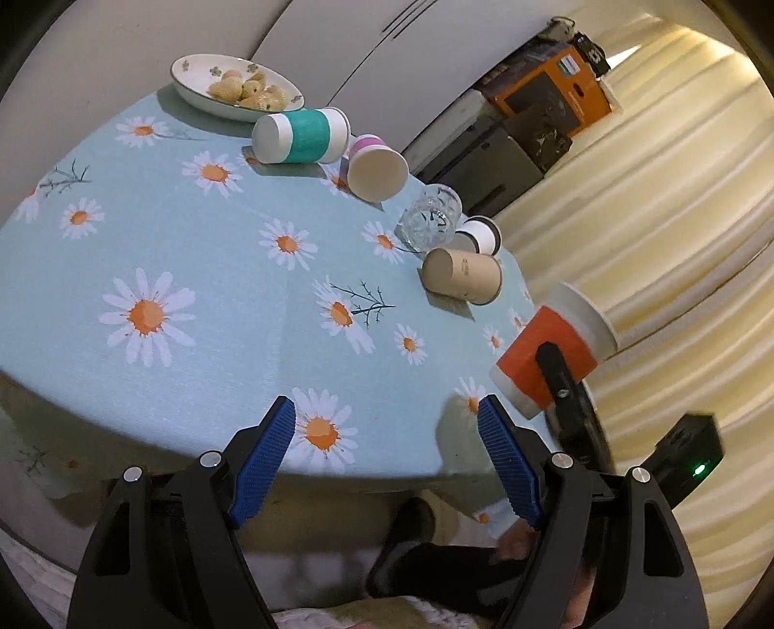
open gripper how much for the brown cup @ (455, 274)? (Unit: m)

~0.057 m

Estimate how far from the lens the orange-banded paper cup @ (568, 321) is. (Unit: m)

~0.180 m

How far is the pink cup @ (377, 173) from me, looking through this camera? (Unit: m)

~0.330 m

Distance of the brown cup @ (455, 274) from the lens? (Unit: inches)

~12.6 in

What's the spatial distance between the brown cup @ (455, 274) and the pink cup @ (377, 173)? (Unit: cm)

~15.5 cm

